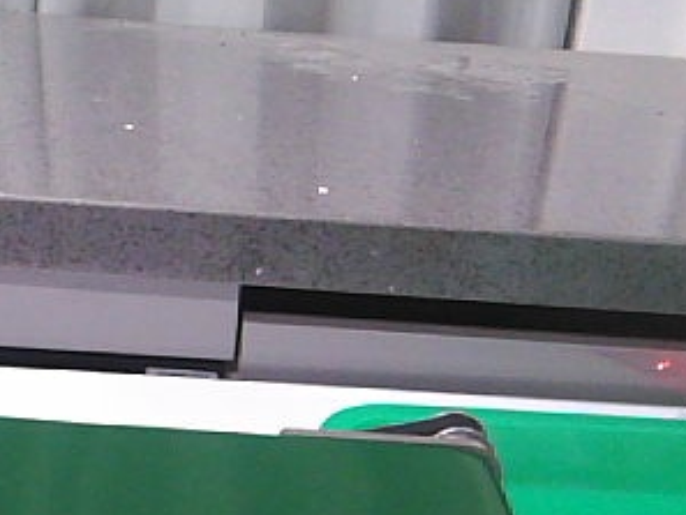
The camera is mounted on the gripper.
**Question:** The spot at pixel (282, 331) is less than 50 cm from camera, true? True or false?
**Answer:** false

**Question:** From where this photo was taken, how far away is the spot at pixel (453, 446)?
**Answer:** It's roughly 0.417 m from the lens.

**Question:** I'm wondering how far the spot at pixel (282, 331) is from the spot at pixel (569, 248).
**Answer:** The distance is about 0.151 m.

